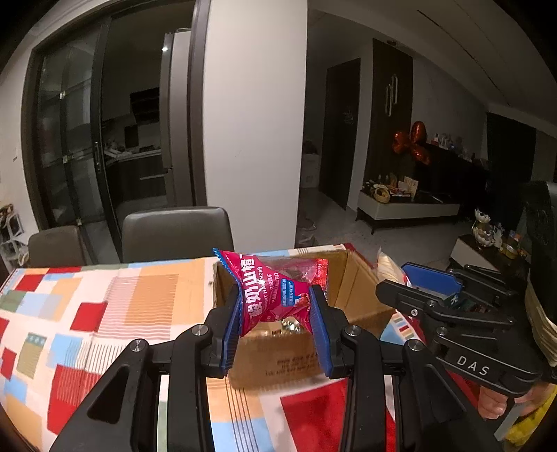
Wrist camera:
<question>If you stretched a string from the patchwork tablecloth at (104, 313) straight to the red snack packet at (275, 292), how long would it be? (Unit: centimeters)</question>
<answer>48</answer>
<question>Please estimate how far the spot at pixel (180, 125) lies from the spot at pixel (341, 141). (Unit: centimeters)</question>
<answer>223</answer>
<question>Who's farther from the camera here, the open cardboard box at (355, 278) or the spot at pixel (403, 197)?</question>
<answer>spot at pixel (403, 197)</answer>
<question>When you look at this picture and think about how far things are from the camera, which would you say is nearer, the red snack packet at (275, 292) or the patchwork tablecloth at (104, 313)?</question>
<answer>red snack packet</answer>
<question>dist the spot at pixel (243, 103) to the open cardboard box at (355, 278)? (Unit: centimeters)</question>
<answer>111</answer>
